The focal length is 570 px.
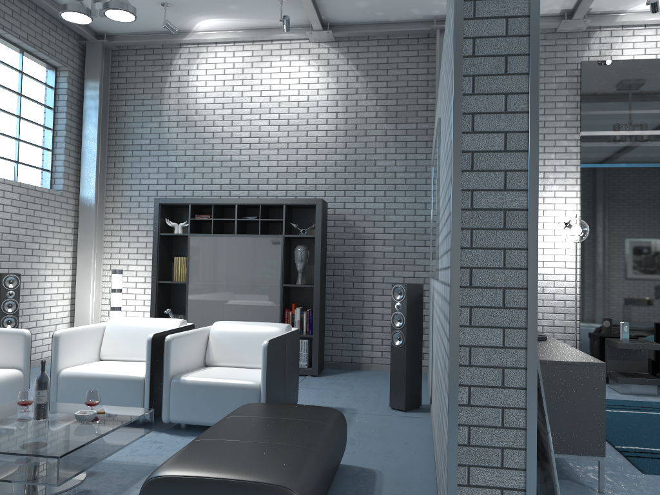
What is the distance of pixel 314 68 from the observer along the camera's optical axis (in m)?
6.88

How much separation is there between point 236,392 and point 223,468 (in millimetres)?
1603

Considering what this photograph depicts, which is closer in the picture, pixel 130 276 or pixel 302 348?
pixel 302 348

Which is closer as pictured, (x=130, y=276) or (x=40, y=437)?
(x=40, y=437)

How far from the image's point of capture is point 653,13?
20.1 ft

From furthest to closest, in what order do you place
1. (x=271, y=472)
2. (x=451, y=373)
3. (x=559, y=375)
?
(x=559, y=375) → (x=271, y=472) → (x=451, y=373)

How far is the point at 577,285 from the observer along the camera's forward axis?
20.7ft

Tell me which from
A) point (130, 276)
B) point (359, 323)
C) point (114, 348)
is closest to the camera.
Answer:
point (114, 348)

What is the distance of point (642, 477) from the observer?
3.25 metres

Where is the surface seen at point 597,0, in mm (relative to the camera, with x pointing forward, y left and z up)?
(5931, -2779, 2558)

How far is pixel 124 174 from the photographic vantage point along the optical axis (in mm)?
7194

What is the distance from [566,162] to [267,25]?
3.78m

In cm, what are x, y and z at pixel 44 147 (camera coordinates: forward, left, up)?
(670, 334, 117)

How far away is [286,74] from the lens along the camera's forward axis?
693cm

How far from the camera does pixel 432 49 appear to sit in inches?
263

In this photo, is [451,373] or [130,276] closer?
[451,373]

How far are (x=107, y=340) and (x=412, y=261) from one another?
342 centimetres

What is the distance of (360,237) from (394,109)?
1548mm

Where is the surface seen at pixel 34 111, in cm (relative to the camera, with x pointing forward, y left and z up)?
(654, 338, 156)

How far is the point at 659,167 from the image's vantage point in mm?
6090

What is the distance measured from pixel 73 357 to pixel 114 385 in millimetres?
505

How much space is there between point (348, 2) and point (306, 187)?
6.83 feet

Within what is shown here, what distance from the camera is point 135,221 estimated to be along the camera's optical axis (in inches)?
281
